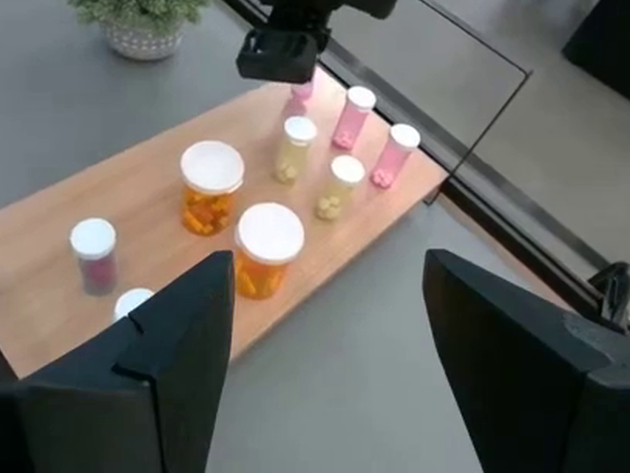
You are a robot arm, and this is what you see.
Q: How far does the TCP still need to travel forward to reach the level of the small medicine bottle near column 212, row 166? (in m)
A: 0.243 metres forward.
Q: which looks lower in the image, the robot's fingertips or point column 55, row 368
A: In the image, point column 55, row 368 appears lower than the robot's fingertips.
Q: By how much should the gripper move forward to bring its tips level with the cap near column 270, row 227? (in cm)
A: I'd say 21.1 centimetres.
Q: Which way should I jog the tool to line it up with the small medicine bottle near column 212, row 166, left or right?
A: Left, as far as I can tell.
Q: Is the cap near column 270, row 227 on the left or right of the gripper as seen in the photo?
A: Pretty sure it's left.
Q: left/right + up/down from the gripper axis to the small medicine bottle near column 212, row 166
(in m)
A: Shift 0.069 metres left and 0.049 metres down.
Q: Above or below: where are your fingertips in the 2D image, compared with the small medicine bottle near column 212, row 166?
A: In the 2D image, the fingertips are below the small medicine bottle near column 212, row 166.
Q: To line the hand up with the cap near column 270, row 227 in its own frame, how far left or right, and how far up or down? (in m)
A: The gripper should go 0.027 metres left and 0.082 metres down.
